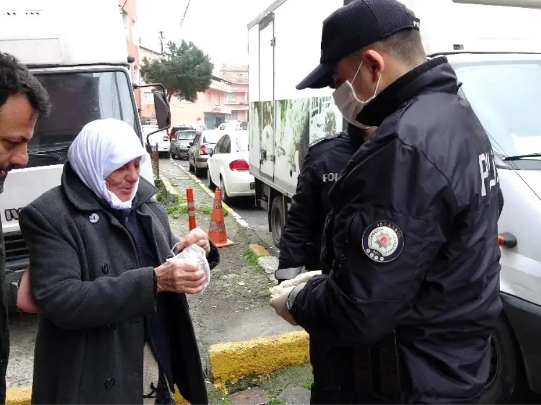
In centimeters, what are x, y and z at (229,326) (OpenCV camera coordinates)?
(-36, 108, 457)

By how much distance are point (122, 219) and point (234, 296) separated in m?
3.32

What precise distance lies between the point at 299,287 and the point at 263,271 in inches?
169

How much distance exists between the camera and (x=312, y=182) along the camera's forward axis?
3014 mm

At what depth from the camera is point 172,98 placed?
52590 mm

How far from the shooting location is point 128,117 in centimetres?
488

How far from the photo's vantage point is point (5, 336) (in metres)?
2.06

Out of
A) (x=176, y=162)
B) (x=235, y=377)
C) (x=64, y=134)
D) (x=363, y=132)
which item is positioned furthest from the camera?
(x=176, y=162)

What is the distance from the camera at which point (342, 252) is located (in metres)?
1.49

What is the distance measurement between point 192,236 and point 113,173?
1.37ft

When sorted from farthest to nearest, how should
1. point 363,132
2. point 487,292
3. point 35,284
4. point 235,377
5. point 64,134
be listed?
point 64,134
point 235,377
point 363,132
point 35,284
point 487,292

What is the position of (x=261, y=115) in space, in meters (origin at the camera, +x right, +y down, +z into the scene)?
(-0.12, -1.25, 7.53)

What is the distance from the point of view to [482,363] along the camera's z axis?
5.47ft

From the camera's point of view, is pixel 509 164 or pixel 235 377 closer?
pixel 509 164

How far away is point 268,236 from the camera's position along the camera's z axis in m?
8.26

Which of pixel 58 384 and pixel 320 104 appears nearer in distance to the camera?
pixel 58 384

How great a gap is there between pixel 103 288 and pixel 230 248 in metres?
5.40

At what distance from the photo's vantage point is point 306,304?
1631mm

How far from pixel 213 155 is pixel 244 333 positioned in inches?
323

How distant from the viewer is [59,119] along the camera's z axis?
4726 millimetres

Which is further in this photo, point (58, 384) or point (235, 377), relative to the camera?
point (235, 377)

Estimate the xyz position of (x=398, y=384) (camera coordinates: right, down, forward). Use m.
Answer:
(0.38, 0.55, 1.56)

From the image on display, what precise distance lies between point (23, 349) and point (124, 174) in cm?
290
